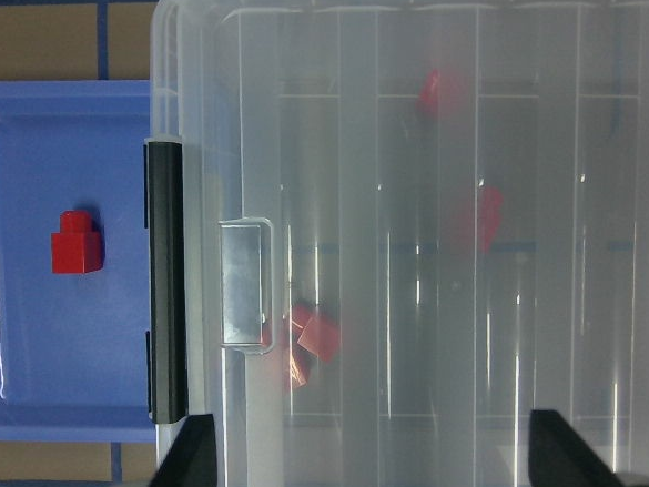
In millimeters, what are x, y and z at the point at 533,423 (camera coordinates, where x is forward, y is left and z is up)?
(142, -58, -50)

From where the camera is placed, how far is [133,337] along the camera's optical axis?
501 millimetres

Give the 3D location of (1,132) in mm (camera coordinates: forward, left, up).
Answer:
(490, 307, 106)

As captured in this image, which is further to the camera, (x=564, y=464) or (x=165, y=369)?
(x=165, y=369)

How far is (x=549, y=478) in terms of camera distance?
0.431 feet

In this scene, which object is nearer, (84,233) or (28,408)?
(84,233)

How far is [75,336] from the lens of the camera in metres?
0.503

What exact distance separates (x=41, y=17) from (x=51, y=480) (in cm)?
45.1

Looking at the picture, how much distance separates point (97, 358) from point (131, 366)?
0.034 m

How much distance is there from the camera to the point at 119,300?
49.9 cm

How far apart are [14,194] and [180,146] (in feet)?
0.923

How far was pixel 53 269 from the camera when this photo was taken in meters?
0.466

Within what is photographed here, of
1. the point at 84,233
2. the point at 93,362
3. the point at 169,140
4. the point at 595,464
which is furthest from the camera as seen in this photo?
the point at 93,362

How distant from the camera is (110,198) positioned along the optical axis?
19.38 inches

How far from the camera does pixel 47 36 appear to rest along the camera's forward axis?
0.484 m

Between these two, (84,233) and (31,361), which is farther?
(31,361)

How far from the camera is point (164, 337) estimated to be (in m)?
0.312

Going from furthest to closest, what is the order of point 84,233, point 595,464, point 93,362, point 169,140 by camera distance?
point 93,362
point 84,233
point 169,140
point 595,464

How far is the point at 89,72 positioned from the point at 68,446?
0.364m

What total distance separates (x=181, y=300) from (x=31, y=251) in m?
0.269

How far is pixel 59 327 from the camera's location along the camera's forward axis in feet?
1.649

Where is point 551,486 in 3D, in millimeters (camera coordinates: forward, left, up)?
(130, -57, -61)

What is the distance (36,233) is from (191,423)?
0.436 m
